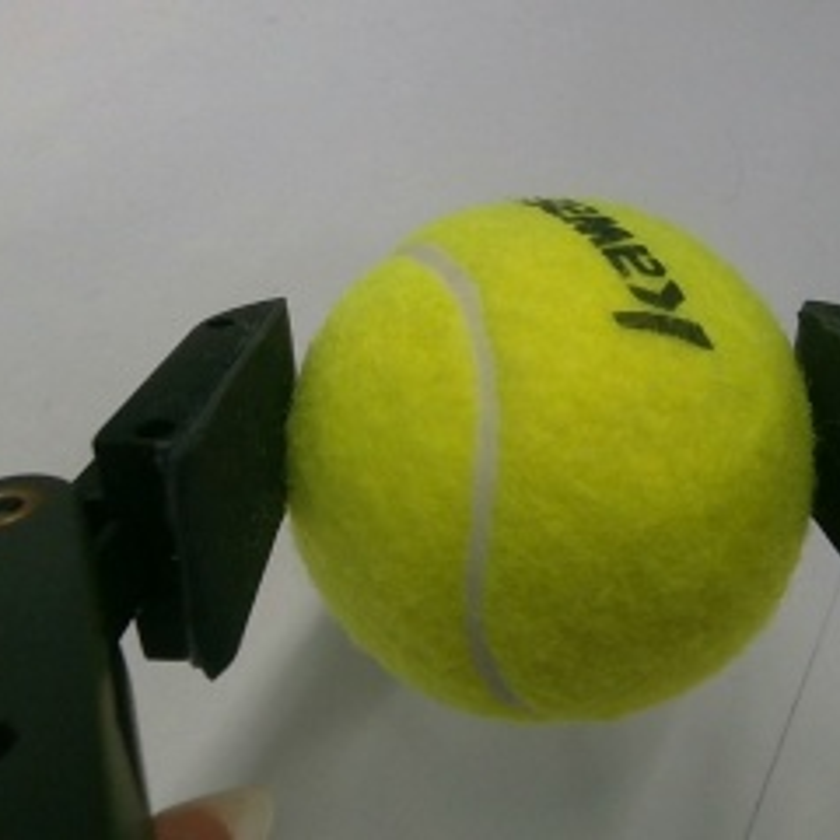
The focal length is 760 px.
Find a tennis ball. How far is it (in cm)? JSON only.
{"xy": [551, 432], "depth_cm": 6.4}
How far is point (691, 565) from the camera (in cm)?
6.8
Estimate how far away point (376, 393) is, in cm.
7.1
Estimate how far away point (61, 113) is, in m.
0.192
